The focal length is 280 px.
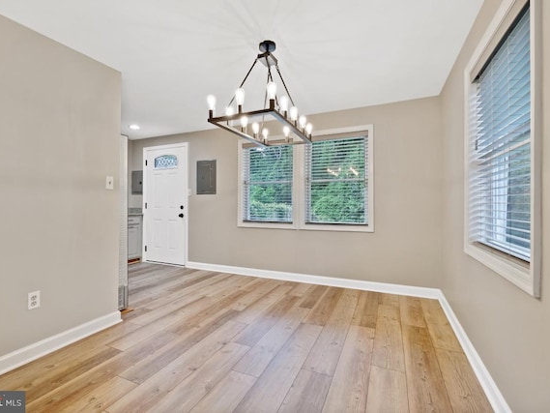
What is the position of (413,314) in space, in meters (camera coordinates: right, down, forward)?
(1.40, 1.10, 2.84)

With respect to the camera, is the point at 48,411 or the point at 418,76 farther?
the point at 418,76

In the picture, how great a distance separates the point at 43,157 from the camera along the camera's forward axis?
2049mm

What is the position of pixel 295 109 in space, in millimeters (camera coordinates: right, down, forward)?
(165, -803, 2290)

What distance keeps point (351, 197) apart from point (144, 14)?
117 inches

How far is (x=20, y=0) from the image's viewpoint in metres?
1.72

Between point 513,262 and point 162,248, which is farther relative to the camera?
point 162,248

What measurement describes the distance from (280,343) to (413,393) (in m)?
0.96

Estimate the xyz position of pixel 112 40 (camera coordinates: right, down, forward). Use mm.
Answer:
(-1307, -1335, 2175)

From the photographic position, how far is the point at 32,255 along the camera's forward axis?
77.9 inches

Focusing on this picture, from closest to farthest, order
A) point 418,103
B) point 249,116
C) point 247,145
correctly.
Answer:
point 249,116
point 418,103
point 247,145

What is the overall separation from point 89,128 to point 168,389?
7.08 ft

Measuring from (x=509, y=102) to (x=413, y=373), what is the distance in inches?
68.8

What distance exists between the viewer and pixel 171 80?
2.92m

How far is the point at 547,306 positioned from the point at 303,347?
154 cm

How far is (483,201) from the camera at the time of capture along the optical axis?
6.44 feet

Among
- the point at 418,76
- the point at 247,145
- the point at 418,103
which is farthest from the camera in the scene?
the point at 247,145

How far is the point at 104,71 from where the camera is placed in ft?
8.23

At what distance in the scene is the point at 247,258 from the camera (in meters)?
4.35

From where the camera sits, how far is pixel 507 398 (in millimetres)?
1432

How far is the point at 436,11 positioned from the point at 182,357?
301cm

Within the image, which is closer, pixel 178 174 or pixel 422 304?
pixel 422 304

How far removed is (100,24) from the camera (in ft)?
6.54
